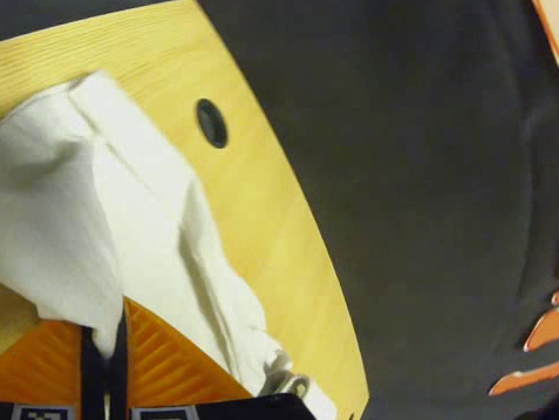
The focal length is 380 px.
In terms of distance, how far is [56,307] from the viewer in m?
0.10

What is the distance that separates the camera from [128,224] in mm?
203

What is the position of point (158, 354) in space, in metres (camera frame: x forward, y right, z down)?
(0.104, -0.031, 0.051)

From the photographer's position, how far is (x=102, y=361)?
0.10 metres

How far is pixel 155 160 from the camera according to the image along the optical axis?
0.23 meters

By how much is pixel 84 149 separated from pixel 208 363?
0.479ft

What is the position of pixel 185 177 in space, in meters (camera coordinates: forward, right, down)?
(0.251, -0.065, -0.025)

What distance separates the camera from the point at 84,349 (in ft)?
0.32

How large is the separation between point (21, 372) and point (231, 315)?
190 mm

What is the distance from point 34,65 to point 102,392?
21.8cm

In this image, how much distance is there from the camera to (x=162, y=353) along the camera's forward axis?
10.5 cm

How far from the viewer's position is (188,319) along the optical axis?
231mm

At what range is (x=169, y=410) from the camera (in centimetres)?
7.3

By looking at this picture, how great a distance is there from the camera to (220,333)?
0.25 meters

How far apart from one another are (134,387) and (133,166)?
164 millimetres

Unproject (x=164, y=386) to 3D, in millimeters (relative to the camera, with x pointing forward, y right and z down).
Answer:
(89, -24, 55)
